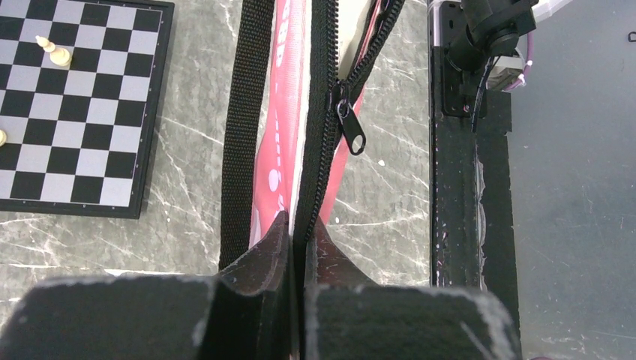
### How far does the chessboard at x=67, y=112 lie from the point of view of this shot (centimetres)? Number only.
42.4

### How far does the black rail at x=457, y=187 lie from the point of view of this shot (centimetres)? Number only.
47.6

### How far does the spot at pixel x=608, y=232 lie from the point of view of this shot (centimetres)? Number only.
48.5

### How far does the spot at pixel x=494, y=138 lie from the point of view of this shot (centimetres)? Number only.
49.4

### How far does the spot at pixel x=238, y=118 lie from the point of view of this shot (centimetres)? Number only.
16.0

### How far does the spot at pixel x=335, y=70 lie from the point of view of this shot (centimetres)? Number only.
11.1

